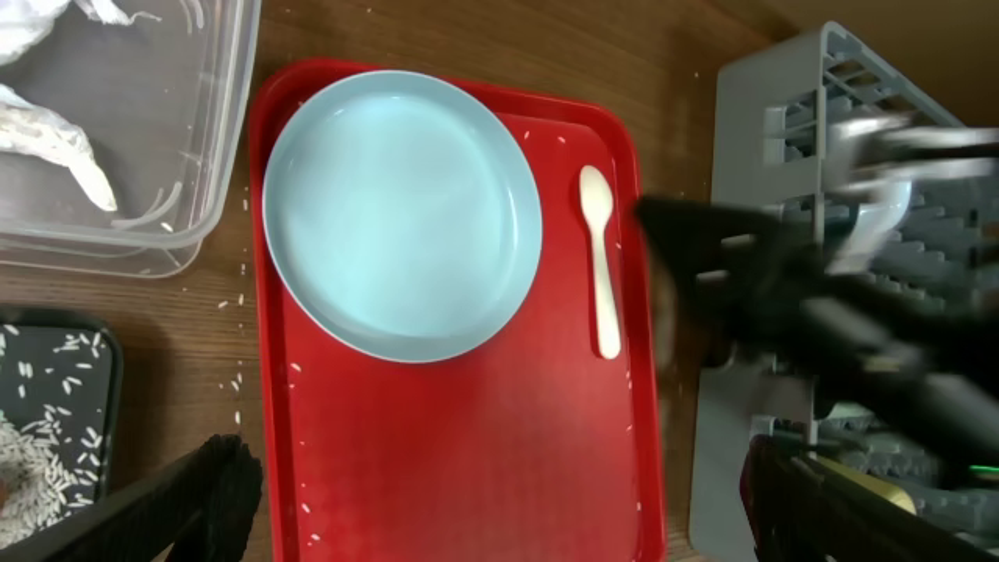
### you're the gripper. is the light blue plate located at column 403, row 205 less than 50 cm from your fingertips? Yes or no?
Yes.

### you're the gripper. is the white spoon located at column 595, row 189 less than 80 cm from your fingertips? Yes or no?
Yes.

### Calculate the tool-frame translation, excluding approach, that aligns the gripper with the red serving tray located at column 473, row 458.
Left by 1.7 cm, then down by 19.1 cm.

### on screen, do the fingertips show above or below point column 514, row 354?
Below.

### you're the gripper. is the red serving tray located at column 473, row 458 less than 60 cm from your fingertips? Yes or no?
Yes.

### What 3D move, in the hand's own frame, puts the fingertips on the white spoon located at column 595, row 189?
Right by 7.8 cm, then down by 4.1 cm, then forward by 33.3 cm.

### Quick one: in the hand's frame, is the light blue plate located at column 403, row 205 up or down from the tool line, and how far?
Down by 2.8 cm.

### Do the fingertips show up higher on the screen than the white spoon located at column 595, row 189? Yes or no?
No.

